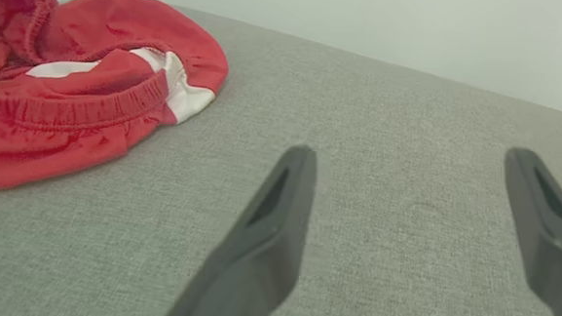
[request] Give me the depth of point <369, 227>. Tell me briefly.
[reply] In camera coordinates, point <369, 227> has a depth of 0.260 m.
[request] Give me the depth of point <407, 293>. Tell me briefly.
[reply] In camera coordinates, point <407, 293> has a depth of 0.229 m.
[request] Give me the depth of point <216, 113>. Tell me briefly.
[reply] In camera coordinates, point <216, 113> has a depth of 0.332 m.
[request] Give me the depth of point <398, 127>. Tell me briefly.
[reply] In camera coordinates, point <398, 127> has a depth of 0.349 m.
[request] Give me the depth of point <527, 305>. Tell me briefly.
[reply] In camera coordinates, point <527, 305> has a depth of 0.225 m.
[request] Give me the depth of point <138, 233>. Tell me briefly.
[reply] In camera coordinates, point <138, 233> has a depth of 0.249 m.
